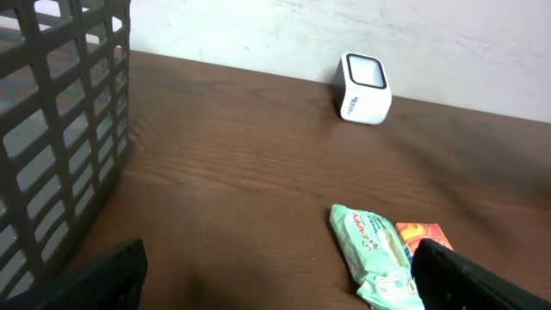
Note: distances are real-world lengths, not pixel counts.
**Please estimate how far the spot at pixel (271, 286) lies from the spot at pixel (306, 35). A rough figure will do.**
Approx. 47 cm.

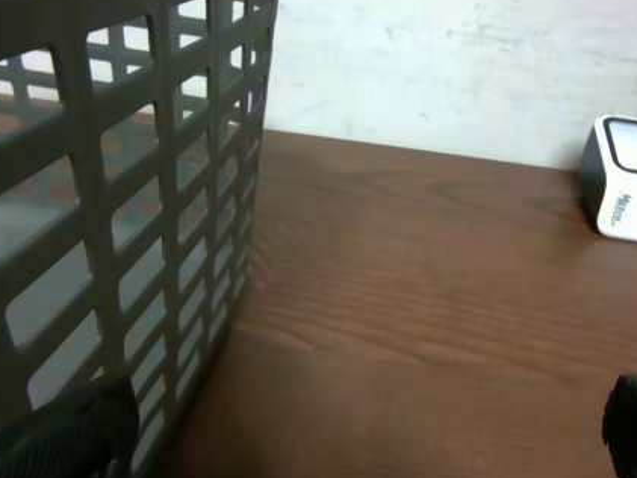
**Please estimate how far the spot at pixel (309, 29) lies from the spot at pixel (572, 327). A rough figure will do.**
Approx. 40 cm.

